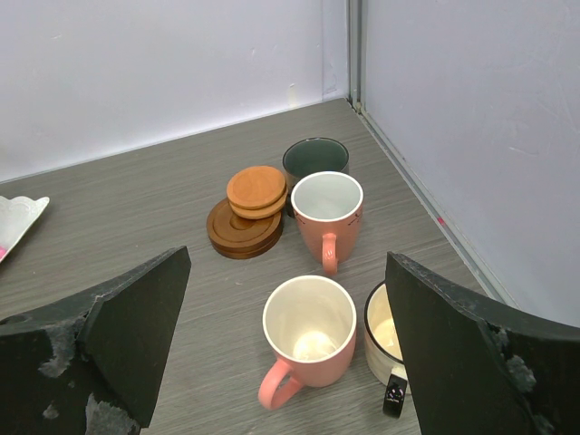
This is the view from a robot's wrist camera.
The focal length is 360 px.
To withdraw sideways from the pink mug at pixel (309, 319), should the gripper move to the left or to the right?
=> left
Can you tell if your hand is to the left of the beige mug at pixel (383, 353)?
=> Yes
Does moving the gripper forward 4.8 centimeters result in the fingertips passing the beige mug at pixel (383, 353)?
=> Yes
